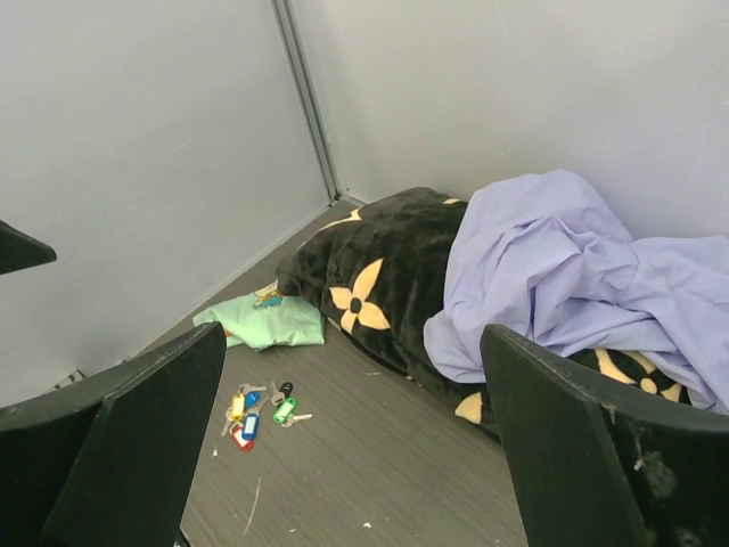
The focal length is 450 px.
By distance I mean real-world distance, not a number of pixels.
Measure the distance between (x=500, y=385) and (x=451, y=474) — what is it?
0.571 meters

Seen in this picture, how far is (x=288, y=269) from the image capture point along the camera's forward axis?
32.06 inches

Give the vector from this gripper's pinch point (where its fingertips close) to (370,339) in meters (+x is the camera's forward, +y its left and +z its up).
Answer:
(0.533, -0.021, -0.074)

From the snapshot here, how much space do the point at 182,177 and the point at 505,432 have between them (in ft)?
2.981

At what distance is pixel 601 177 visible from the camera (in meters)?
0.651

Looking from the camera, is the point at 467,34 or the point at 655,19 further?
the point at 467,34

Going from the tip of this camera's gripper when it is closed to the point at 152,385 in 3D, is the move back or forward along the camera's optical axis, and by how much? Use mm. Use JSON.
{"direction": "back", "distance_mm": 51}

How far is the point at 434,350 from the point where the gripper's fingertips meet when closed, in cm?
42.2

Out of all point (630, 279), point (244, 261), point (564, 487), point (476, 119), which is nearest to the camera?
point (564, 487)

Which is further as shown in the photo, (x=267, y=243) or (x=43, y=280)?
(x=267, y=243)

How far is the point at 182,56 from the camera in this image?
2.666 ft

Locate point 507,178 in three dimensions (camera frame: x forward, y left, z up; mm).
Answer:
(778, -260, 175)

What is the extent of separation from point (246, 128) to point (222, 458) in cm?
66.2

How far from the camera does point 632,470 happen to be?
0.226ft

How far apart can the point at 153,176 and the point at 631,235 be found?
0.844 metres

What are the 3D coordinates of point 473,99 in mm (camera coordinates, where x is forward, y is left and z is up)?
(730, -188, 293)

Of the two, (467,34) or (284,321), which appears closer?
(467,34)

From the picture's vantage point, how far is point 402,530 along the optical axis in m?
0.601

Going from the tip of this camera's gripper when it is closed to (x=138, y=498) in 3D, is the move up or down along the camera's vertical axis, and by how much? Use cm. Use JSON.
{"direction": "down", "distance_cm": 2.8}

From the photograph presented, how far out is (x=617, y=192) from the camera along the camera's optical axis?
0.648 m

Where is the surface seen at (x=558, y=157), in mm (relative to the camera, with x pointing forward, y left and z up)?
(684, -308, 186)

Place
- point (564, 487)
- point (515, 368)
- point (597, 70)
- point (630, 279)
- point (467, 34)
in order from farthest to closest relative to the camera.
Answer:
1. point (467, 34)
2. point (597, 70)
3. point (630, 279)
4. point (515, 368)
5. point (564, 487)

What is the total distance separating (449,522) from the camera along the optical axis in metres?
0.596

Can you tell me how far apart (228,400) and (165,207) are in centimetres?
40.9

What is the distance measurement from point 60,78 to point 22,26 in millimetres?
75

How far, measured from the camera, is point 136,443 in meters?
0.092

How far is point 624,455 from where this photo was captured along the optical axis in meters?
0.071
